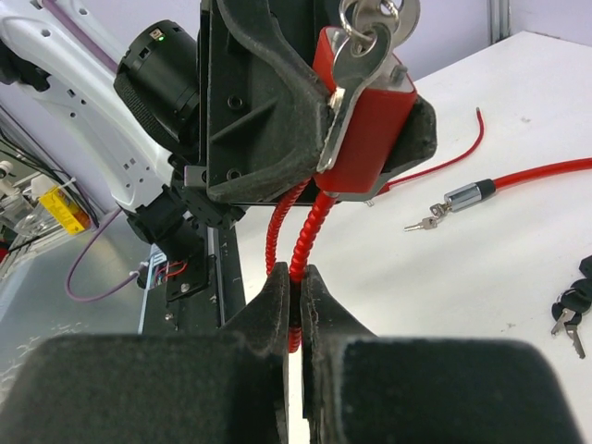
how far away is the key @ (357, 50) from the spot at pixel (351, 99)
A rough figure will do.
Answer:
1 cm.
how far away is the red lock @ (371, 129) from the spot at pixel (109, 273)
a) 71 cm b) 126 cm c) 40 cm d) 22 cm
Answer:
a
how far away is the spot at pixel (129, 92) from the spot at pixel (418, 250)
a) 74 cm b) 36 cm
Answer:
b
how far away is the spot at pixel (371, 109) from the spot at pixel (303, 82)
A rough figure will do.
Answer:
2 cm.
